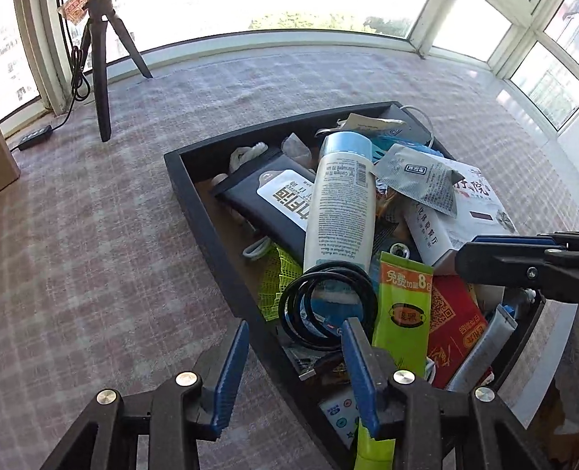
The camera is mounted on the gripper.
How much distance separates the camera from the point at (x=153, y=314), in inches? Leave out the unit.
8.3

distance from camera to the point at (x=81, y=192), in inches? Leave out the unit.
9.8

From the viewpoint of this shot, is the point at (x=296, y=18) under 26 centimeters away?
nope

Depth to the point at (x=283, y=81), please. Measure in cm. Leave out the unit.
38.7

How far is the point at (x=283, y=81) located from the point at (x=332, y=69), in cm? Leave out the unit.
11.4

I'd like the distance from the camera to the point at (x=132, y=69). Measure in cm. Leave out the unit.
36.4

